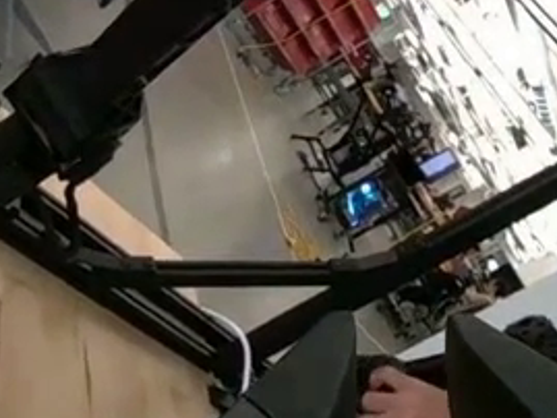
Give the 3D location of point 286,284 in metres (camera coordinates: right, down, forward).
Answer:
(0.010, 0.081, 0.719)

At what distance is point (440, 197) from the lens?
4.625 m

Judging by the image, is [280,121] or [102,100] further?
[280,121]

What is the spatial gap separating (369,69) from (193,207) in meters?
2.190

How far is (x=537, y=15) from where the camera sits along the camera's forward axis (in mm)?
4182

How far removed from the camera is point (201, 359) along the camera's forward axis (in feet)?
2.554

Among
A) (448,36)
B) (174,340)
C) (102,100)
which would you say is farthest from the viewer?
(448,36)

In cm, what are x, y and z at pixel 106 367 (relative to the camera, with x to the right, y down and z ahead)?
(-15.6, 14.5, 62.5)

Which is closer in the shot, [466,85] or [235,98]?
[466,85]

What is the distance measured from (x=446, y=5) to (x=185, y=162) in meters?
2.311

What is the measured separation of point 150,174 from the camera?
10.282 ft

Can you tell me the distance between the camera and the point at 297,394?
0.073 meters

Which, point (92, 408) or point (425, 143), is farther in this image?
point (425, 143)

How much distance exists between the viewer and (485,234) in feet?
2.403

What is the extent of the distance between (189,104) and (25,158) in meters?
3.797

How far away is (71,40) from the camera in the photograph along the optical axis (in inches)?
117.77

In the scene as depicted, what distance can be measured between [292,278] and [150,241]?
0.205 m

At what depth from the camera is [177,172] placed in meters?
3.472

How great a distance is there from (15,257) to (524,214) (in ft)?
1.690

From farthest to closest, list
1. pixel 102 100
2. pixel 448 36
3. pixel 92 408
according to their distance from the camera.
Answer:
pixel 448 36
pixel 92 408
pixel 102 100

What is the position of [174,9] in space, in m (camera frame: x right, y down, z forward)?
(-0.064, -0.126, 0.432)

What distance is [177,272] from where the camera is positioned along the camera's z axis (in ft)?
2.214

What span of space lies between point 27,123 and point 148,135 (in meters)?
2.880
